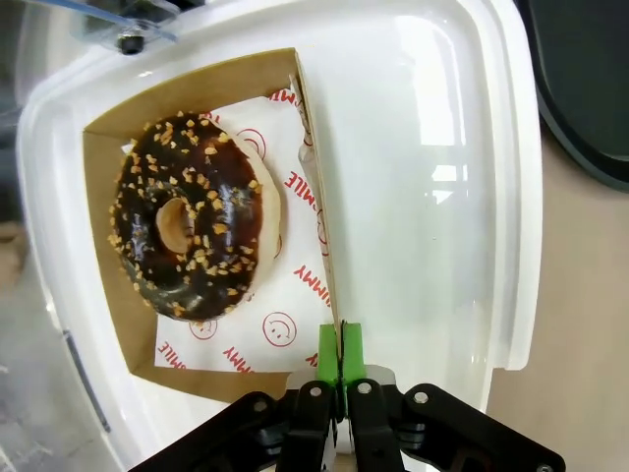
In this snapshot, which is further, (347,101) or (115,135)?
(115,135)

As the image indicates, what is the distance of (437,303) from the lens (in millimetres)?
156

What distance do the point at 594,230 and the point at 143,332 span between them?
242 mm

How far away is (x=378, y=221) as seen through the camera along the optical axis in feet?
0.504

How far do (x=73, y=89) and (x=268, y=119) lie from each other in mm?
137

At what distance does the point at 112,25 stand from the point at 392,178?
13.4cm

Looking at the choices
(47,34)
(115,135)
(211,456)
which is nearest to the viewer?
(211,456)

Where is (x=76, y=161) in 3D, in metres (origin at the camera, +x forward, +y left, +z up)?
(0.202, 0.163, 0.054)

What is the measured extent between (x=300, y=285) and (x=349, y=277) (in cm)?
2.3

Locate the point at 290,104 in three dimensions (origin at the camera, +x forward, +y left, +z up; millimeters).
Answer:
(145, 10, 59)

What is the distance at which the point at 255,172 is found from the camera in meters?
0.138

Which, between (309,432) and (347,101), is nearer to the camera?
(309,432)

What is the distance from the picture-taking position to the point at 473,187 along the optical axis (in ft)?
0.446

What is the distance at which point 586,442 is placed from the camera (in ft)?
0.501

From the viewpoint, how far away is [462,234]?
0.144 m

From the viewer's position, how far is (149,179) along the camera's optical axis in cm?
14.2

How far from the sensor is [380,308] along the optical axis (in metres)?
0.164
